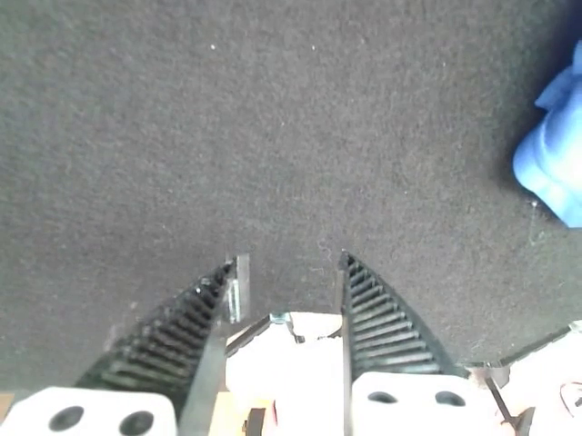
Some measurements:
| the surface at (253, 244) distance from the blue shirt at pixel (554, 155) | 0.144 m |
| depth at the surface at (294, 321) | 0.269 m |
| the blue shirt at pixel (554, 155) z distance from camera | 0.170 m |
| the surface at (524, 358) depth estimate | 0.330 m |
| lens-to-surface at (263, 173) distance | 0.195 m |
| the surface at (447, 315) depth | 0.289 m |
| measured depth of the surface at (253, 244) | 0.224 m |
| est. distance the surface at (263, 173) to the surface at (294, 321) | 0.116 m |
